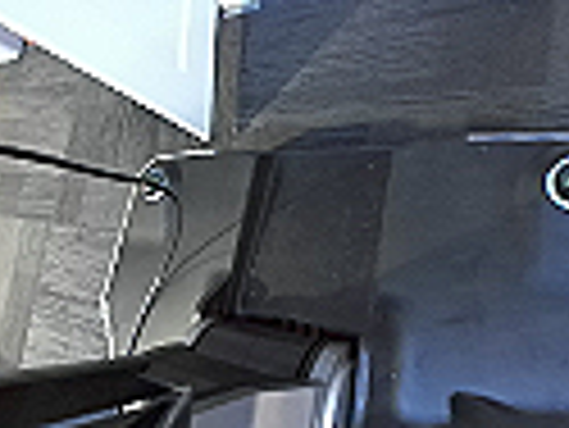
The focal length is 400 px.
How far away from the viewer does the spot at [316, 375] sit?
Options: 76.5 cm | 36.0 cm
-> 36.0 cm
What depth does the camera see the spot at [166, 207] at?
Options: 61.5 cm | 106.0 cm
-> 61.5 cm
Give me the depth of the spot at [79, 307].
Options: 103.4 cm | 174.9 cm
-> 103.4 cm
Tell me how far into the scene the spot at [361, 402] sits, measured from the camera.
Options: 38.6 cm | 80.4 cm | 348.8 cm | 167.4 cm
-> 38.6 cm
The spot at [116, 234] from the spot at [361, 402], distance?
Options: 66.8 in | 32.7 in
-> 32.7 in
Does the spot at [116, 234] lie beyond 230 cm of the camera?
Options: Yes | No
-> No
